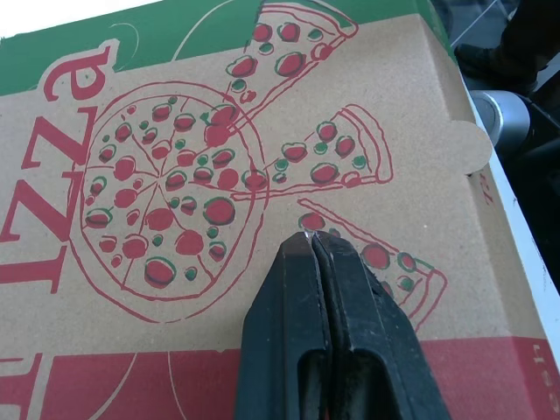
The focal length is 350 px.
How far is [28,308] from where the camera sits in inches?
4.50

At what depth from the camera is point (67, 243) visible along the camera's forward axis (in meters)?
0.123

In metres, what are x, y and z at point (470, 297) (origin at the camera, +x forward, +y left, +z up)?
(0.088, -0.048, -0.022)

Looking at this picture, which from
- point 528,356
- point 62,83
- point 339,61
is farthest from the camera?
point 62,83

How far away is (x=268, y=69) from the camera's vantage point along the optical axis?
135 mm

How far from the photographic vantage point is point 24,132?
0.502 ft

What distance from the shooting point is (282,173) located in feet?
0.380

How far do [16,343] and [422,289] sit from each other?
0.418 ft

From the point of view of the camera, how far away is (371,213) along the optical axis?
0.104 m

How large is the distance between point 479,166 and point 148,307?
0.109 meters

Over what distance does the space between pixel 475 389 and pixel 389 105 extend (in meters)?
0.086

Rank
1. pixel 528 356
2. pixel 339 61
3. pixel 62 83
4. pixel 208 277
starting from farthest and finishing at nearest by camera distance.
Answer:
1. pixel 62 83
2. pixel 339 61
3. pixel 208 277
4. pixel 528 356

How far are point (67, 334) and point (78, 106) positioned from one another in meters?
0.100

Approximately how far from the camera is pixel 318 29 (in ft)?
0.451

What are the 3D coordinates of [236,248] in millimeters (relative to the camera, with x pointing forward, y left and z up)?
(109, 15, -12)

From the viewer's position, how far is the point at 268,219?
0.364 ft

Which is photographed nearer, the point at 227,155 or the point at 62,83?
the point at 227,155

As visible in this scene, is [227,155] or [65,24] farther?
[65,24]

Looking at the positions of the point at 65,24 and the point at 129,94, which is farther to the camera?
the point at 65,24

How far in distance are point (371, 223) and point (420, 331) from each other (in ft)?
0.105

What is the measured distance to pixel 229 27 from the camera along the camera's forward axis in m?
0.150

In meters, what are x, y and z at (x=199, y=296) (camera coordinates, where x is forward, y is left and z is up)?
(0.105, 0.026, -0.026)

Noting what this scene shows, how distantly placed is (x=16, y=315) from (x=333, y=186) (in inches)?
4.53
